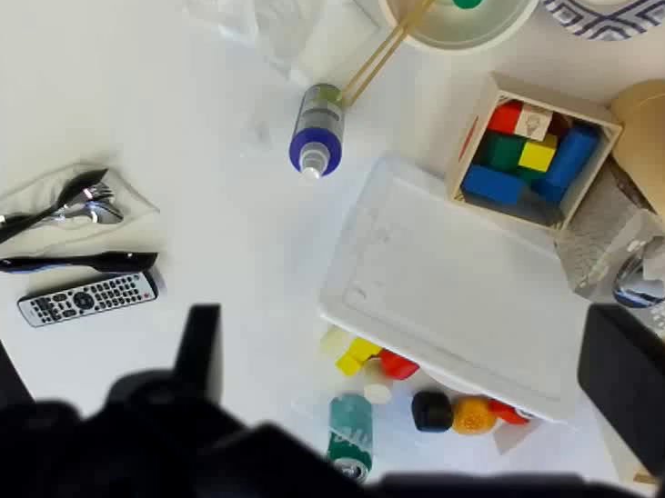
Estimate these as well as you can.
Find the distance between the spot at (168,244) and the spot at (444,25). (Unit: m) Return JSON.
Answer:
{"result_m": 0.438}
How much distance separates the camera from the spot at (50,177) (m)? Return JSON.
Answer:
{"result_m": 0.832}
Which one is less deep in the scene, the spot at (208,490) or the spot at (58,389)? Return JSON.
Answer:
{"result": "spot at (208,490)"}
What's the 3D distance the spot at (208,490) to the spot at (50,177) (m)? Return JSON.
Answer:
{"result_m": 0.826}
